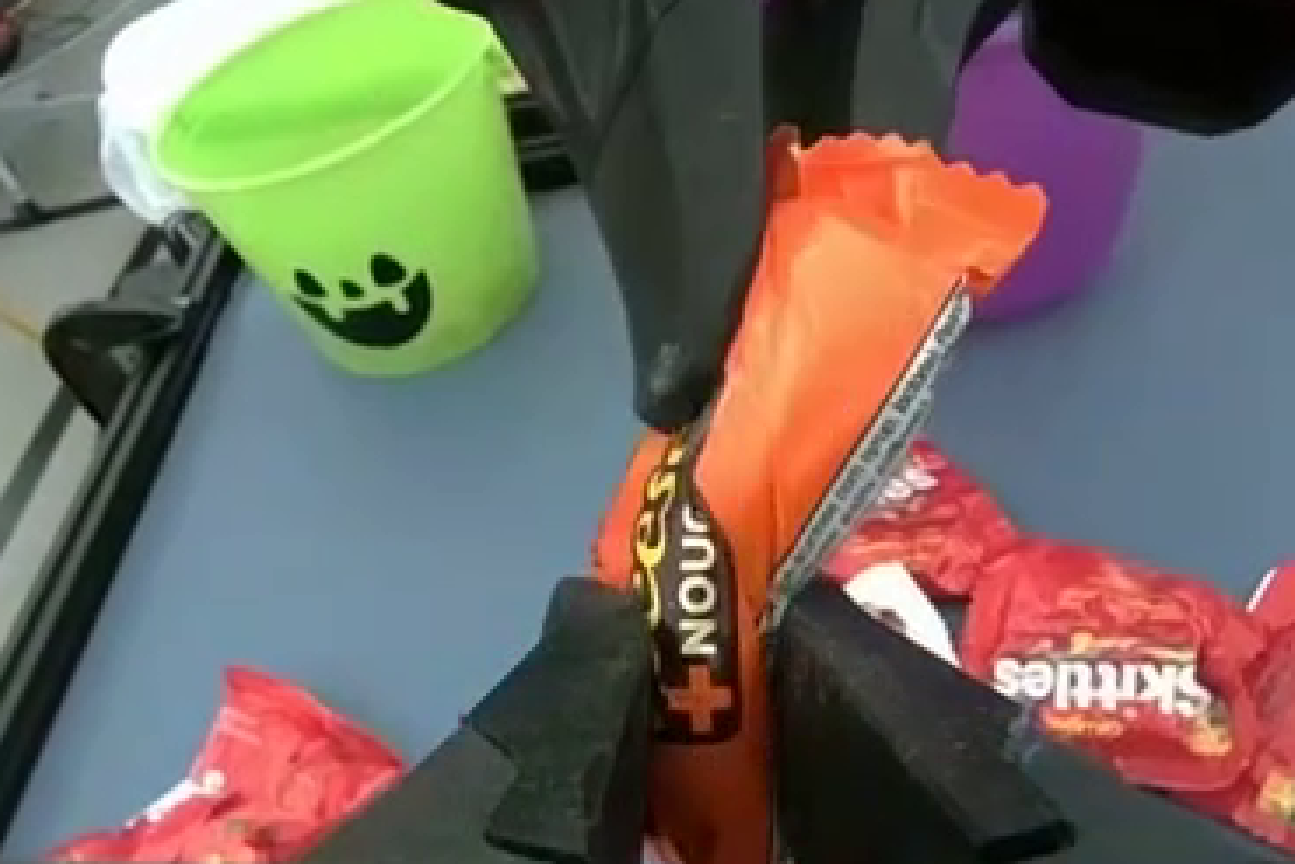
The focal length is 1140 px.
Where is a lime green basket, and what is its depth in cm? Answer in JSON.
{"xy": [362, 253], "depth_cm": 43.6}
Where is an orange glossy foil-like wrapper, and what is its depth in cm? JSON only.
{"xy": [897, 232], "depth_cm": 9.9}
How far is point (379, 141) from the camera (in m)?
0.405
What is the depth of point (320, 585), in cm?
42.0
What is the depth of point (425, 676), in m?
0.377
